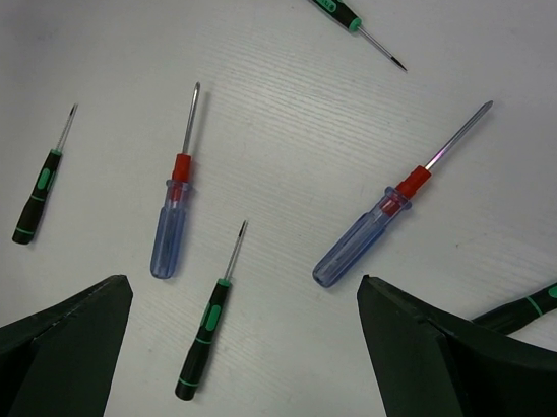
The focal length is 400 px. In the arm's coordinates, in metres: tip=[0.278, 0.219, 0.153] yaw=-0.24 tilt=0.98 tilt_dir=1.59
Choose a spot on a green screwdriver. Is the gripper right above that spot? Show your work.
Green screwdriver: at (331, 7)
Spot straight below the gripper: (317, 272)
Offset right in the picture ≈ 0.015 m
Offset up in the picture ≈ 0.189 m
Picture right, in the arm's axes = (cos(yaw), sin(yaw)) = (cos(-0.24), sin(-0.24)) = (0.971, -0.238)
Picture up, in the arm's axes = (-sin(yaw), cos(yaw)) = (0.238, 0.971)
Move = offset right · picture right + offset up · picture up = 0.015 · (0.971, -0.238) + 0.189 · (0.238, 0.971) = (0.060, 0.180) m
Goal = tip + move = (0.278, 0.219) + (0.060, 0.180) = (0.338, 0.399) m
Length of the move = √(0.060² + 0.180²) = 0.190 m
Lined up (within 0.02 m)? 0.190 ≥ 0.02, so no
